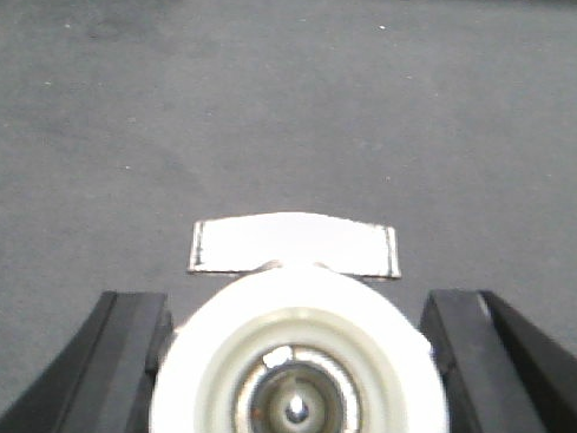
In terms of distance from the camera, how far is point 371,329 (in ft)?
0.322

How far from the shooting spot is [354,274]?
16.0cm

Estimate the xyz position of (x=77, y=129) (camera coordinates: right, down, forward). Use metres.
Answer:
(-0.222, -0.092, 0.616)

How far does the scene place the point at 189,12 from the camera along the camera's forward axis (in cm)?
76.0

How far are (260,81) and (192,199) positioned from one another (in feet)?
0.625

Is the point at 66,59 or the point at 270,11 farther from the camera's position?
the point at 270,11

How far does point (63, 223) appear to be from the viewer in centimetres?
53.4

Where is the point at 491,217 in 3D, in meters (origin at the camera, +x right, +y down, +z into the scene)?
(0.188, 0.001, 0.544)

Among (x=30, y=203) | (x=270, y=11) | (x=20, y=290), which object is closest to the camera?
(x=20, y=290)

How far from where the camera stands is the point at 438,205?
55.1 cm

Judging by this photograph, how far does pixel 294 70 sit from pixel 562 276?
0.366 metres

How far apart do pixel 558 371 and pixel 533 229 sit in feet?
1.593

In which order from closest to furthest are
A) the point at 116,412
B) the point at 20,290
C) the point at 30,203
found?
the point at 116,412, the point at 20,290, the point at 30,203

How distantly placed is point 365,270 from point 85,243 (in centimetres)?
41.1

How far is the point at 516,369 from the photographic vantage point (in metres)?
0.093

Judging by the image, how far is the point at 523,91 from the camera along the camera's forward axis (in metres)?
0.663

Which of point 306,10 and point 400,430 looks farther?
point 306,10

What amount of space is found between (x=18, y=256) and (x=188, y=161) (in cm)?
17.5

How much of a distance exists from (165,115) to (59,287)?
22.5cm

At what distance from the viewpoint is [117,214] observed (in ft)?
1.775

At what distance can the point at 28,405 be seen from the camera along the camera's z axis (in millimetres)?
84

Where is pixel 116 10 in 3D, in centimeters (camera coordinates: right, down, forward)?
(-22.7, -27.3, 76.0)

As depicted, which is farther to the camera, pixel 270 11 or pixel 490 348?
pixel 270 11
